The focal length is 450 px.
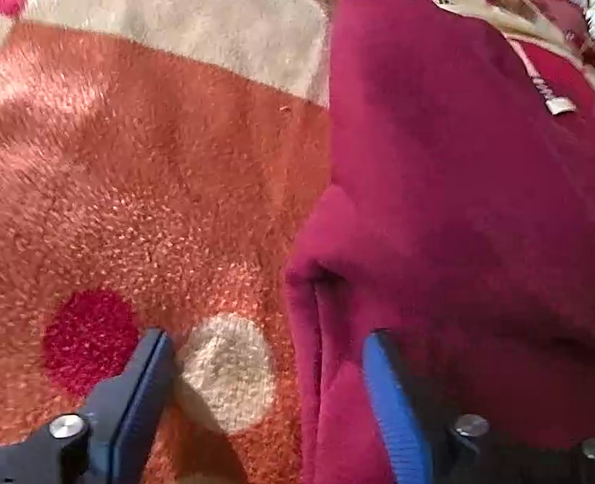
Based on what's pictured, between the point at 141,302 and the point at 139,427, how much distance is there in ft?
0.168

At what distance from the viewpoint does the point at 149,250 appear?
136mm

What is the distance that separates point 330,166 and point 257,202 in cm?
3.6

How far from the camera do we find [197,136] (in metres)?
0.163

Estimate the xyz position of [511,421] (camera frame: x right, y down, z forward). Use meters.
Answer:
(0.068, 0.057, 0.121)

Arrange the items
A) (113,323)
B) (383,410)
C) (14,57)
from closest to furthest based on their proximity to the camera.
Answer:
(383,410), (113,323), (14,57)

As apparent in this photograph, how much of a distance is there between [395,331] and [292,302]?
0.034 m

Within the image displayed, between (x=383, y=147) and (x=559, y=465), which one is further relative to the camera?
(x=383, y=147)

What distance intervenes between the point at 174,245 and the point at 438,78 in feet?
0.404

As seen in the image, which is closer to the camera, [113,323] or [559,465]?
[559,465]

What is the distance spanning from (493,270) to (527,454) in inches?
3.02

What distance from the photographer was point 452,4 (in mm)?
414

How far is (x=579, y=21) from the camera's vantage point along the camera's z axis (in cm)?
73.7

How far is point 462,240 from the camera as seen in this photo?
0.463ft

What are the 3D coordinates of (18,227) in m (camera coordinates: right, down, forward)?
(-0.086, -0.004, 0.118)

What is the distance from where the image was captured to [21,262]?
113 mm

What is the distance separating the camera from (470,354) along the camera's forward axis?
133 millimetres

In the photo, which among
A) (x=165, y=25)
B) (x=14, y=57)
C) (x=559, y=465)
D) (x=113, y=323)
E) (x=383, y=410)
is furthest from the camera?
(x=165, y=25)

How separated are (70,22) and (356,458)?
0.199m

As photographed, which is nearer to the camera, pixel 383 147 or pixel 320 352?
pixel 320 352

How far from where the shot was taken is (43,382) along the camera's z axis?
0.328 ft

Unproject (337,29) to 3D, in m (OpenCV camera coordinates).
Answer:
(0.019, -0.096, 0.185)

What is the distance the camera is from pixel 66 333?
0.363ft
